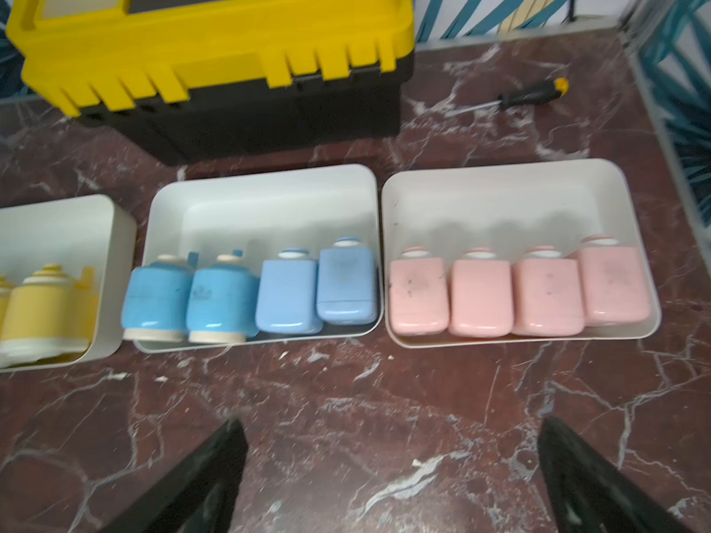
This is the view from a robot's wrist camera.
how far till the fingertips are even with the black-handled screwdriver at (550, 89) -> About 0.39 m
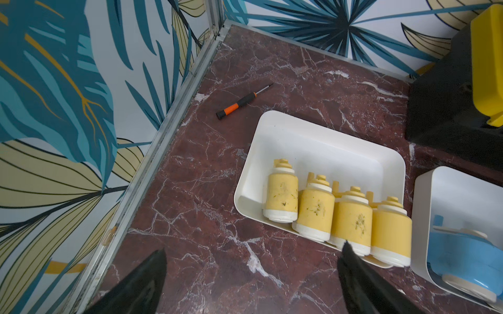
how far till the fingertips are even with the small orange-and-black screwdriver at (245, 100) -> About 0.32 m
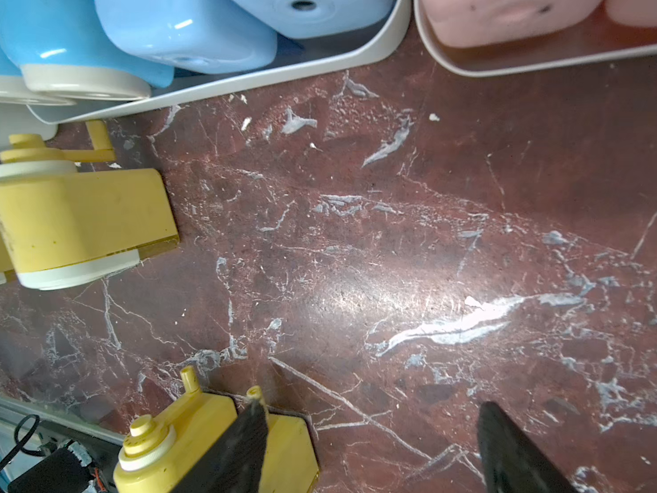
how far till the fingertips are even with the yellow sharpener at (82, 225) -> About 0.11 m
